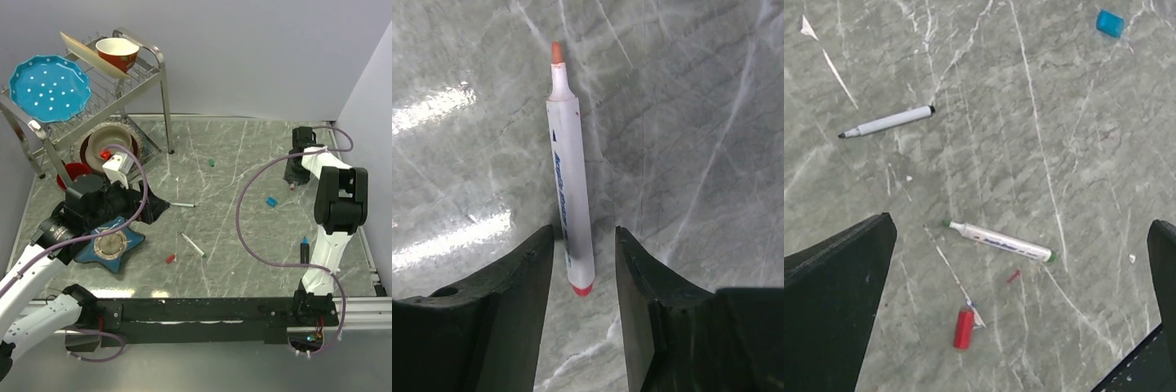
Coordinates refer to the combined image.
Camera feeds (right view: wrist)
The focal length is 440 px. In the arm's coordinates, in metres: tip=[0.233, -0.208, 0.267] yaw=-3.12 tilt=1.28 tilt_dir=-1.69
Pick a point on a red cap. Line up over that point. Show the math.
Red cap: at (964, 328)
Spot straight below the gripper: (899, 295)
Offset right in the image ≈ 0.054 m
Offset up in the image ≈ -0.025 m
Image right, in the arm's axes = (cos(yaw), sin(yaw)) = (cos(-3.12), sin(-3.12)) = (-1.000, -0.022)
Image up, in the arm's axes = (-sin(yaw), cos(yaw)) = (0.022, -1.000)
Move = offset right × image right + offset up × image up = 0.054 × (-1.000, -0.022) + (-0.025) × (0.022, -1.000) = (-0.055, 0.024) m
Target = tip + move = (0.233, -0.208) + (-0.055, 0.024) = (0.178, -0.184) m
Distance to move = √((-0.055)² + 0.024²) = 0.060 m
Lined up to begin with (within 0.02 m)? 0.060 ≥ 0.02, so no
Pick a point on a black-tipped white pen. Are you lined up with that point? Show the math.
Black-tipped white pen: at (888, 121)
Spot straight below the gripper: (899, 295)
Offset right in the image ≈ -0.030 m
Offset up in the image ≈ 0.148 m
Image right, in the arm's axes = (cos(yaw), sin(yaw)) = (cos(-3.12), sin(-3.12)) = (-1.000, -0.022)
Image up, in the arm's axes = (-sin(yaw), cos(yaw)) = (0.022, -1.000)
Move = offset right × image right + offset up × image up = -0.030 × (-1.000, -0.022) + 0.148 × (0.022, -1.000) = (0.033, -0.147) m
Target = tip + move = (0.233, -0.208) + (0.033, -0.147) = (0.266, -0.355) m
Distance to move = √(0.033² + (-0.147)²) = 0.151 m
Lined up (within 0.02 m)? 0.151 ≥ 0.02, so no
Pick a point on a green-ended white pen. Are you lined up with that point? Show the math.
Green-ended white pen: at (999, 241)
Spot straight below the gripper: (899, 295)
Offset right in the image ≈ 0.080 m
Offset up in the image ≈ 0.051 m
Image right, in the arm's axes = (cos(yaw), sin(yaw)) = (cos(-3.12), sin(-3.12)) = (-1.000, -0.022)
Image up, in the arm's axes = (-sin(yaw), cos(yaw)) = (0.022, -1.000)
Move = offset right × image right + offset up × image up = 0.080 × (-1.000, -0.022) + 0.051 × (0.022, -1.000) = (-0.079, -0.053) m
Target = tip + move = (0.233, -0.208) + (-0.079, -0.053) = (0.154, -0.261) m
Distance to move = √((-0.079)² + (-0.053)²) = 0.095 m
Lined up (within 0.02 m)? 0.095 ≥ 0.02, so no
